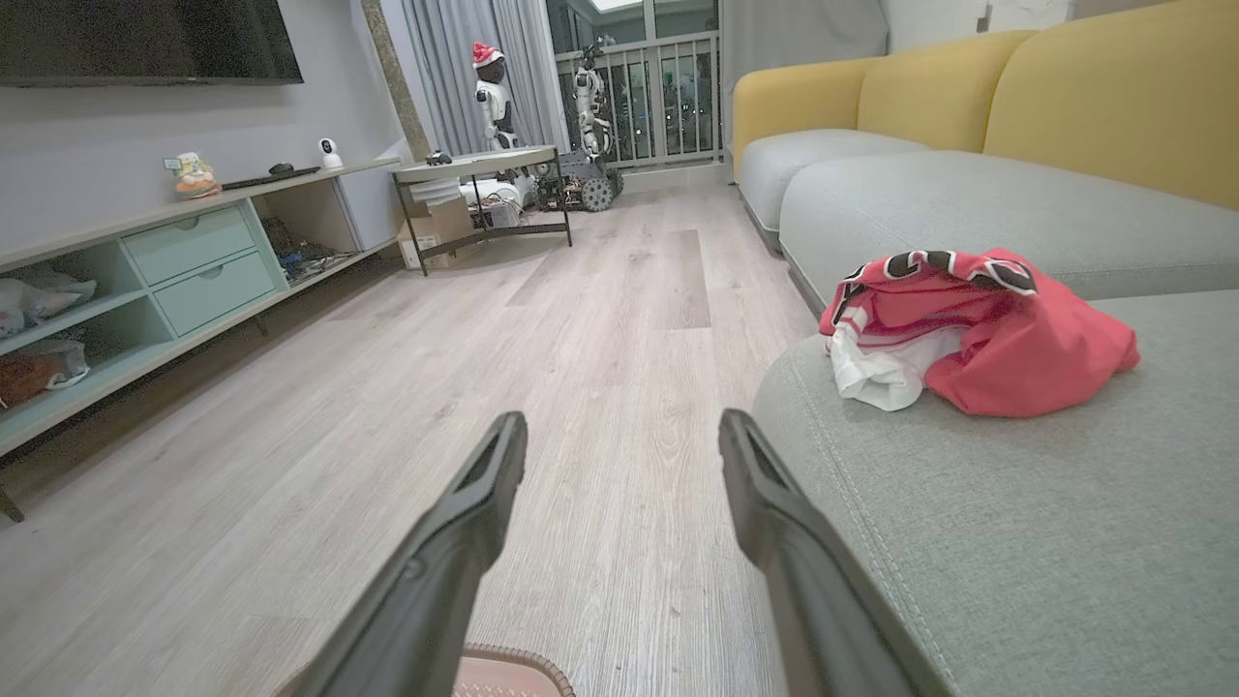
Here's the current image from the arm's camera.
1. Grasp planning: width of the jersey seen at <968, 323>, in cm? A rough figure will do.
11 cm
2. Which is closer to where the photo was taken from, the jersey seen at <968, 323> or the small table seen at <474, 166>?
The jersey
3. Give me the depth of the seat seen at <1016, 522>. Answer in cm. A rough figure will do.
27 cm
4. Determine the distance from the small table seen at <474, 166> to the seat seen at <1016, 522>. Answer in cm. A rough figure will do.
231 cm
